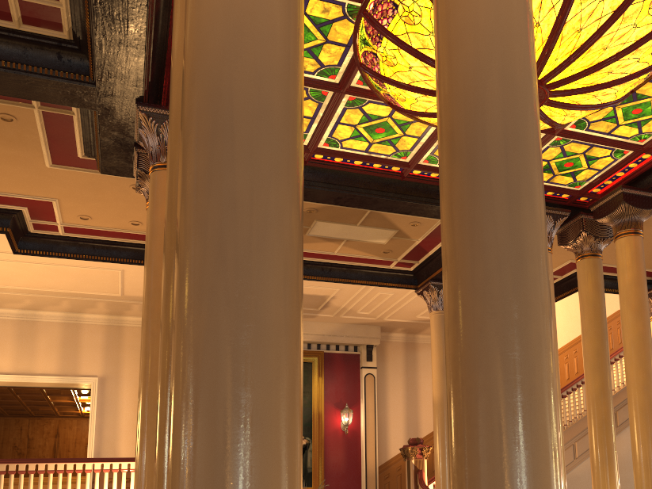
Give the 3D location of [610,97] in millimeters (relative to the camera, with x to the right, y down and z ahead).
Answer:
(2676, -1389, 6641)

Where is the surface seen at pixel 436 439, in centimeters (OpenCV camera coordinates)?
(187, 325, 1117)

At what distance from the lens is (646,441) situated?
755cm

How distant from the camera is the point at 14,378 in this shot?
14518 mm

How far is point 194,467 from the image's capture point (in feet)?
5.50

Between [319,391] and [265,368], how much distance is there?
1436 cm

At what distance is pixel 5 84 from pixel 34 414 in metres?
14.1

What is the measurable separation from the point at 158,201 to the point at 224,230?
527 centimetres

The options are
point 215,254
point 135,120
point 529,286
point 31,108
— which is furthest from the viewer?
point 31,108

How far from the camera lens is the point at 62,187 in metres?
9.50

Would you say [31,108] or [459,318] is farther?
[31,108]

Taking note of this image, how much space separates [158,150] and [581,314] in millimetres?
5726

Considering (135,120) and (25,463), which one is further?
(25,463)

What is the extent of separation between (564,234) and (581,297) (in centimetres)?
98

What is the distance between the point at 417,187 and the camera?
9.07 meters

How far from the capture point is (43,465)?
420 inches

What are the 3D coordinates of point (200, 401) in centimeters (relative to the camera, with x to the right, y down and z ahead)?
(-31, 39, 173)

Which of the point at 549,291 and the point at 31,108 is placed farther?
the point at 31,108

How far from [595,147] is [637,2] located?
2.90 m

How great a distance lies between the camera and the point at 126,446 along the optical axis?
14602 millimetres

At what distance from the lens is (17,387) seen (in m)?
15.0

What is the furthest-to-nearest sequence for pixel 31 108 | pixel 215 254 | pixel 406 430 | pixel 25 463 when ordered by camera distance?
pixel 406 430, pixel 25 463, pixel 31 108, pixel 215 254

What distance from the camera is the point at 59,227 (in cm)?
1062
